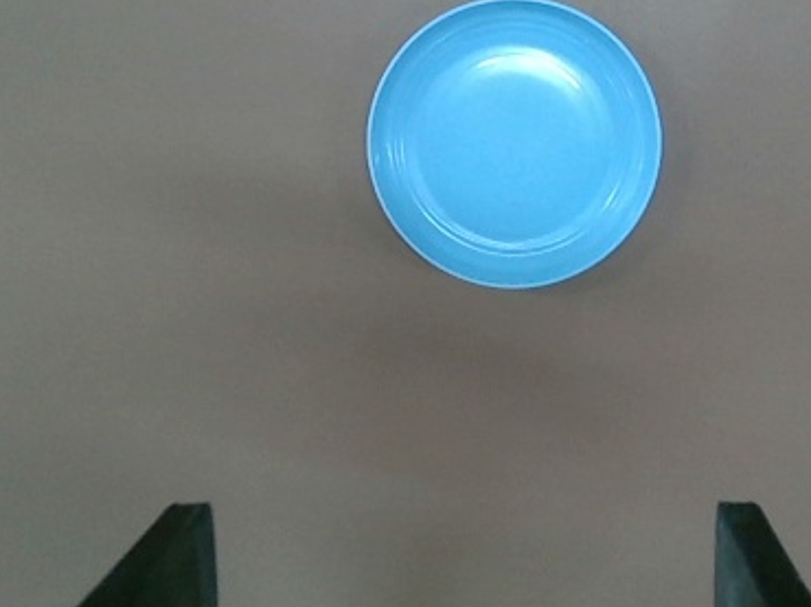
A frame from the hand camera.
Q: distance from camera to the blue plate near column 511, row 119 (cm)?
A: 59
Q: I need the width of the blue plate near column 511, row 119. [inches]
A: 8
